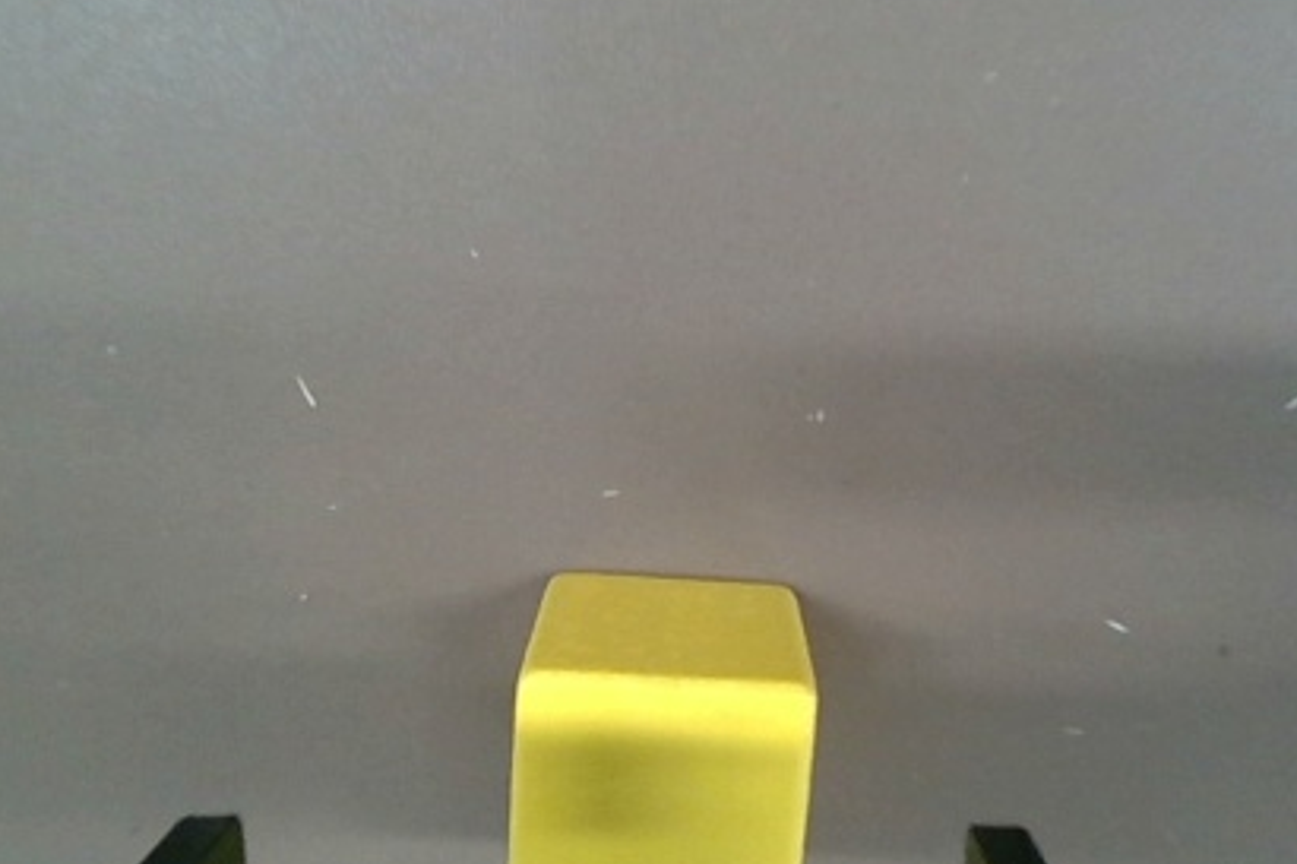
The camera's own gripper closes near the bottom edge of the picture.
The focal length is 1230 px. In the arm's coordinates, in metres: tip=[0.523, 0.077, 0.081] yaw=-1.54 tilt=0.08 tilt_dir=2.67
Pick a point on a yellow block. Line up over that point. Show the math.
Yellow block: pixel (665, 704)
Spot straight below the gripper: (638, 731)
Error right in the picture ≈ 0.004 m
Error up in the picture ≈ 0.004 m
Picture right, in the arm's axes = (cos(yaw), sin(yaw)) = (cos(-1.54), sin(-1.54)) = (0.031, -1.000)
Picture up, in the arm's axes = (-sin(yaw), cos(yaw)) = (1.000, 0.031)
Move = error right * picture right + error up * picture up = 0.004 * (0.031, -1.000) + 0.004 * (1.000, 0.031) = (0.004, -0.004) m
New position = tip + move = (0.523, 0.077) + (0.004, -0.004) = (0.527, 0.073) m
Length of the move = sqrt(0.004^2 + (-0.004)^2) = 0.006 m
Lined up already (within 0.02 m)? 0.006 < 0.02, so yes
